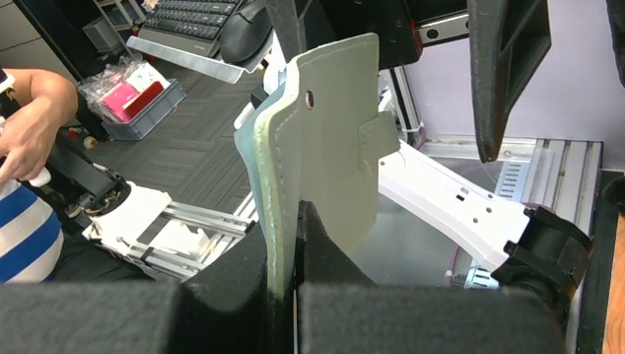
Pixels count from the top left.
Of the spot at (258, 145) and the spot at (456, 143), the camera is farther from the spot at (456, 143).
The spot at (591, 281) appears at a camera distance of 512 millimeters.
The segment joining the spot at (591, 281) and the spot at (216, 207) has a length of 1952 millimeters.
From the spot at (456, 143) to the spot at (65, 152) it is 792 millimeters.
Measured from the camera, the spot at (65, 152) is 888 millimeters away.
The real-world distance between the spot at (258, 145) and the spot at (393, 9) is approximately 148 millimeters.
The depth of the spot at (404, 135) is 790 millimeters.
